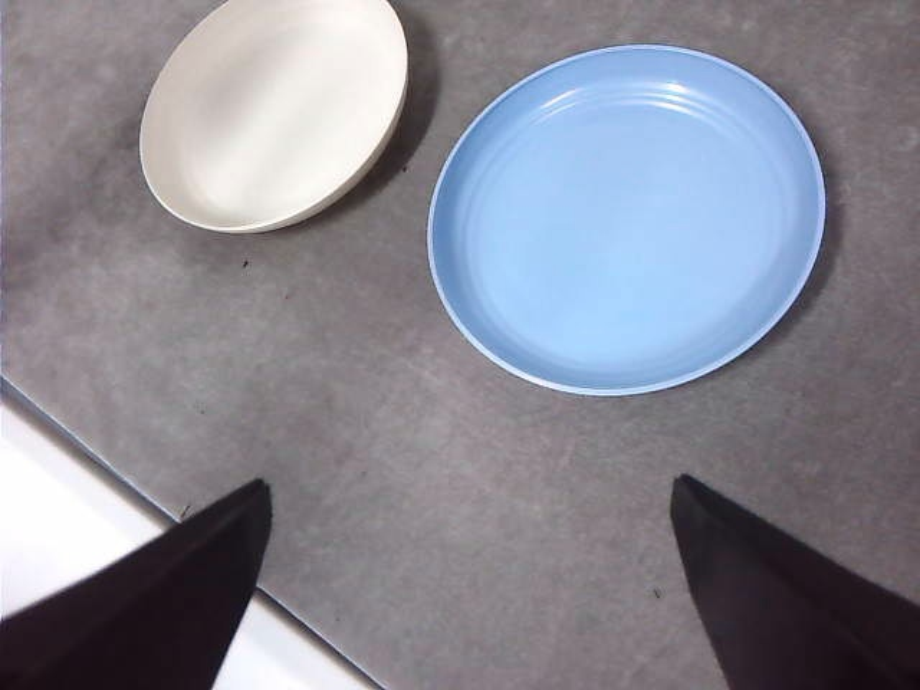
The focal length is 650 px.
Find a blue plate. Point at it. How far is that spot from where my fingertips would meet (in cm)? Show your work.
Where the fingertips would meet: pixel (476, 498), depth: about 12.3 cm
Blue plate: pixel (627, 219), depth: about 35.4 cm
Forward = object depth - fingertip depth = 35.4 - 12.3 = 23.1 cm
Right of the fingertips: about 8.4 cm
Down from the fingertips: about -9.7 cm
Straight-line distance = sqrt(forward^2 + right^2 + down^2) = sqrt(23.1^2 + 8.4^2 + (-9.7)^2) = 26.4 cm
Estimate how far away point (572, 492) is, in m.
0.323
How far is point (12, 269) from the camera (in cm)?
48.9
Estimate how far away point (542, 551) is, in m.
0.318
